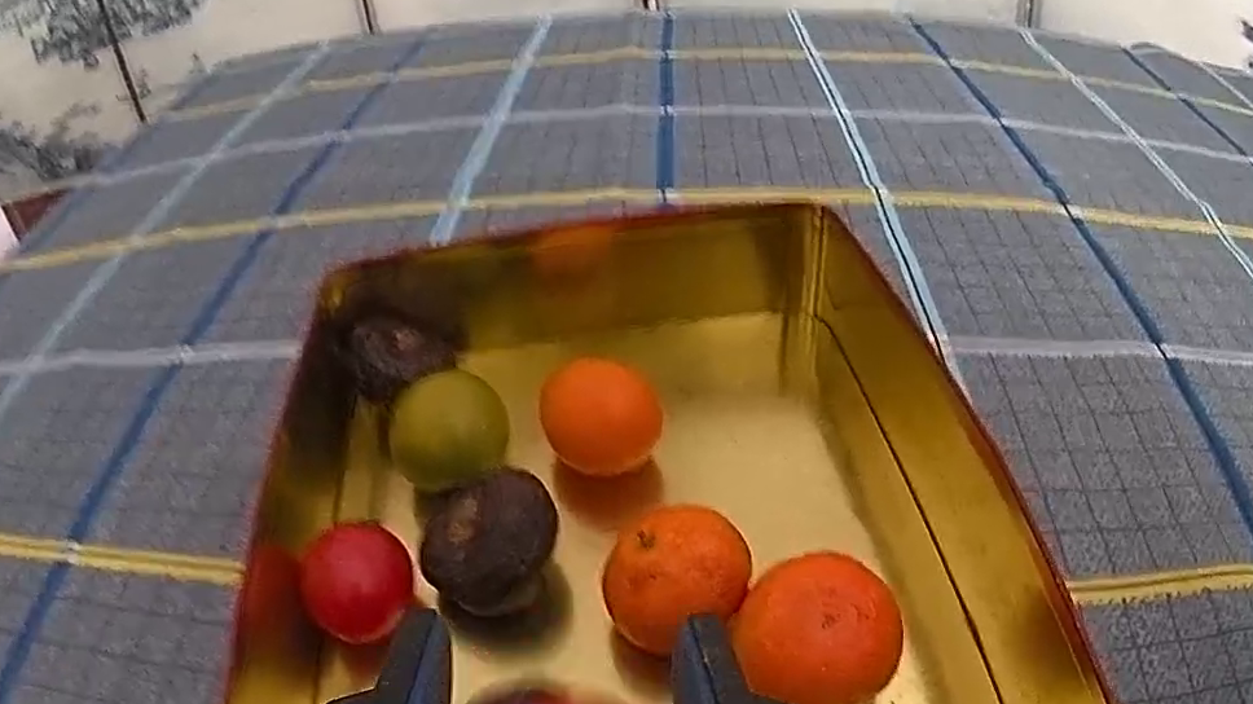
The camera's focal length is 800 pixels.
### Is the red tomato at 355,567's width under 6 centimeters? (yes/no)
Yes

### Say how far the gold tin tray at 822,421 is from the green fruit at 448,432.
12 centimeters

